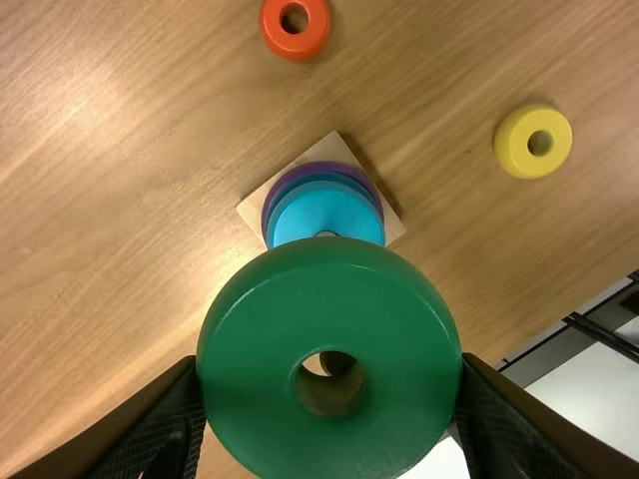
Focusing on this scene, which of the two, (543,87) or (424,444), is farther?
(543,87)

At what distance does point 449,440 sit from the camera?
0.34 metres

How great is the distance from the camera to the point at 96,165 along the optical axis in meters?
0.27

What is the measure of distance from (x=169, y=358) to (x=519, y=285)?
27.9 cm

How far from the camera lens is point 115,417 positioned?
6.3 cm

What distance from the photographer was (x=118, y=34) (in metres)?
0.25

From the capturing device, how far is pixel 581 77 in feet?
0.87

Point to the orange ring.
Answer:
(293, 47)

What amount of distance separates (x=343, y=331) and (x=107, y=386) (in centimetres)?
30.9

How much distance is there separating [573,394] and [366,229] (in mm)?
269

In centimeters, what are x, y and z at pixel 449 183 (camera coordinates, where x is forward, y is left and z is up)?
(28.0, -9.1, 3.9)

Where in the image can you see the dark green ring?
(329,299)

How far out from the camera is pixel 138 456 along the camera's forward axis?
61 millimetres

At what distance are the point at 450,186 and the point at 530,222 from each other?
0.07 meters

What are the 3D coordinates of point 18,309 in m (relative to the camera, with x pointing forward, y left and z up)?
(0.290, 0.228, -0.054)

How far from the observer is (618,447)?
0.34 meters

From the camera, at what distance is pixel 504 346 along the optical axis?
31.4 centimetres

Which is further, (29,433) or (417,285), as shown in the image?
(29,433)

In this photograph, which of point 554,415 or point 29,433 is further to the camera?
point 29,433
